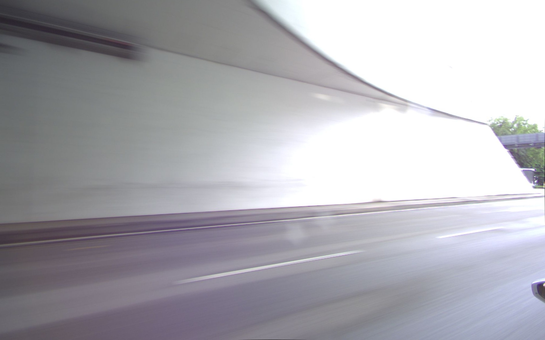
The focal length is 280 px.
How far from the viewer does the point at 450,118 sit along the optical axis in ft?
56.3

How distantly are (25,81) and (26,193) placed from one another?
8.49 feet

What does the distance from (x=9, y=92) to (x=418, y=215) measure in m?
11.7

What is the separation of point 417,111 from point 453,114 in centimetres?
385

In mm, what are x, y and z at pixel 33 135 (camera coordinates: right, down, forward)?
(-5904, -863, 6848)

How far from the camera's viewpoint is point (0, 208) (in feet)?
21.5

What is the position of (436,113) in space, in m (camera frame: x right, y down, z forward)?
(9.42, -3.28, 16.28)

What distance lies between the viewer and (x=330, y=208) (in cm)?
1004

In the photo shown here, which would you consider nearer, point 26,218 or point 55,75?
point 26,218

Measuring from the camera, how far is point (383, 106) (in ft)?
45.1

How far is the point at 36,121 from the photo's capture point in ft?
22.5

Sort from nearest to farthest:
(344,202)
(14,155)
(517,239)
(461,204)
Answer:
(517,239) < (14,155) < (344,202) < (461,204)

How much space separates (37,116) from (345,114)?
10.7 m

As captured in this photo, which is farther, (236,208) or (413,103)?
(413,103)

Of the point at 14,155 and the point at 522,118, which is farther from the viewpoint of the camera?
the point at 522,118

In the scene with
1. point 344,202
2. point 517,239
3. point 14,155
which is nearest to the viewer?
point 517,239

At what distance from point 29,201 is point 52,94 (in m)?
2.60

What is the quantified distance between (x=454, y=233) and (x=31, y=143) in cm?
1044

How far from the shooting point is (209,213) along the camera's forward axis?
25.8ft

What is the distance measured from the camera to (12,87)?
660 cm

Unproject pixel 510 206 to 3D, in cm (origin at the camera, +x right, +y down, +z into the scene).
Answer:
(1017, 144, 1206)

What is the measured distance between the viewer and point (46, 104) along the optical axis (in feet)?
22.8

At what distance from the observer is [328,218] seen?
322 inches
